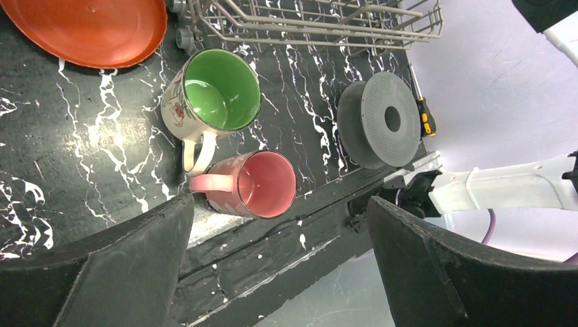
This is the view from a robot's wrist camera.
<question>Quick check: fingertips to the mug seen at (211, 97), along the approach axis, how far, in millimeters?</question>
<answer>281 millimeters.</answer>
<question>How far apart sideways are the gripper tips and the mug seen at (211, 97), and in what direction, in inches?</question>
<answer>Left: 4.2 inches.</answer>
